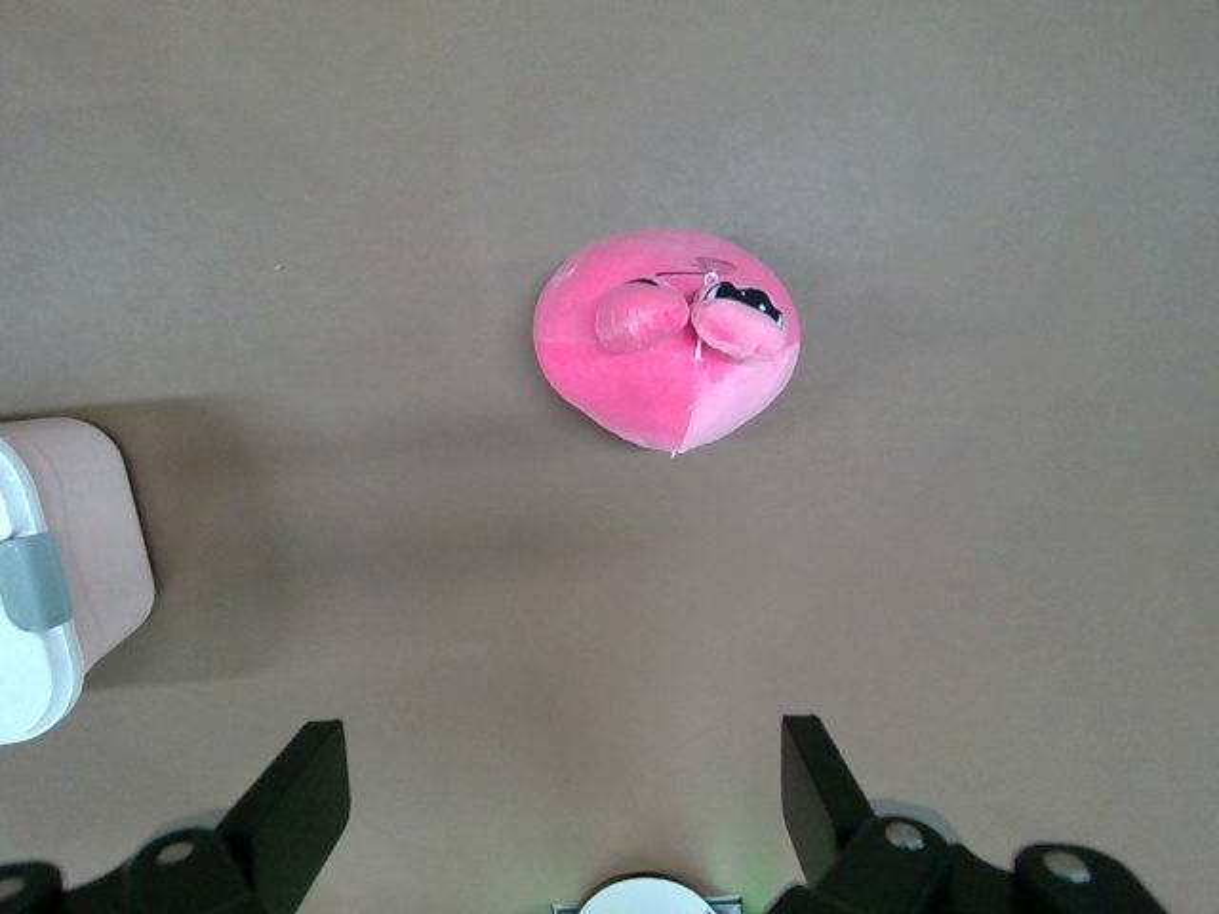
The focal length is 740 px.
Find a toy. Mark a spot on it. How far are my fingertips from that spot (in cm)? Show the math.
Where the fingertips would meet: at (565, 728), depth ≈ 16.4 cm
Toy: at (667, 362), depth ≈ 45.0 cm
Ahead = object depth - fingertip depth = 45.0 - 16.4 = 28.6 cm
Right of the fingertips ≈ 4.3 cm
Down from the fingertips ≈ -11.9 cm
Total distance = sqrt(ahead^2 + right^2 + down^2) = sqrt(28.6^2 + 4.3^2 + (-11.9)^2) = 31.3 cm
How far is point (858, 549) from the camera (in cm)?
63.4
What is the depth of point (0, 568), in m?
0.48
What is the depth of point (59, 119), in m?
0.57
